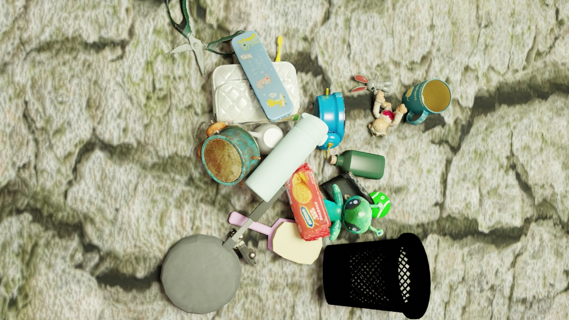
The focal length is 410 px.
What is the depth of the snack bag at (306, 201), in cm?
92.9
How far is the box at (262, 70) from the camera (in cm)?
86.5
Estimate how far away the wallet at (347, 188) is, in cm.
97.9
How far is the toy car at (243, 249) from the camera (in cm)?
93.1
